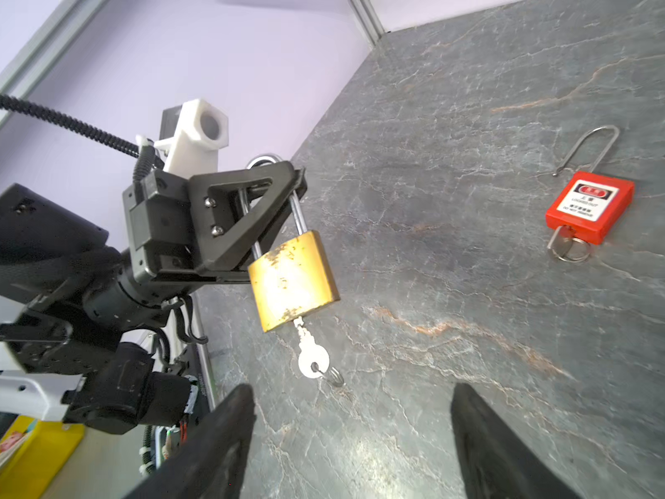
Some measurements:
**Question:** quick check: the brass padlock @ [290, 274] left or right of the tool tip
(1) right
(2) left
**Answer:** 2

**Question:** Ignoring left-right and up-down, how far ahead of the fingers along the approach axis is the brass padlock @ [290, 274]?
(1) 8.7 centimetres
(2) 5.6 centimetres
(3) 13.4 centimetres
**Answer:** 1

